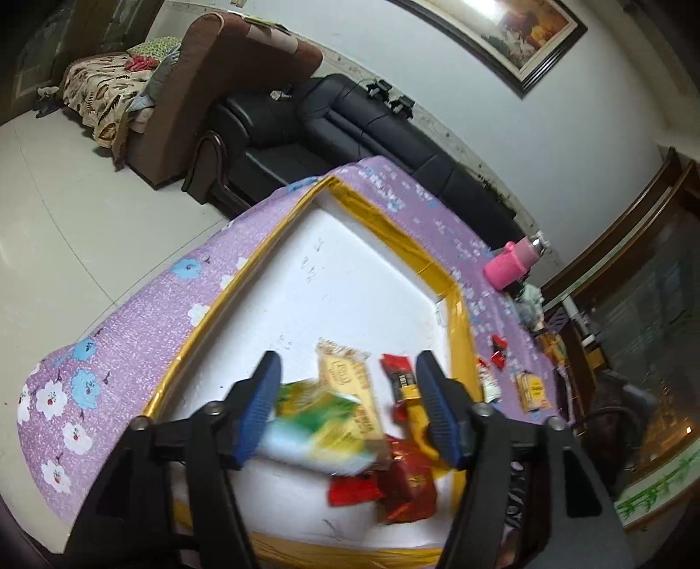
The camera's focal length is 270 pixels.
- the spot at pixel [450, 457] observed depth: 6.8 cm.
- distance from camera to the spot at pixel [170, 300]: 14.1 cm.
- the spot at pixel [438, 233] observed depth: 55.7 cm.
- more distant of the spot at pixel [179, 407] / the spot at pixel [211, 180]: The spot at pixel [211, 180].
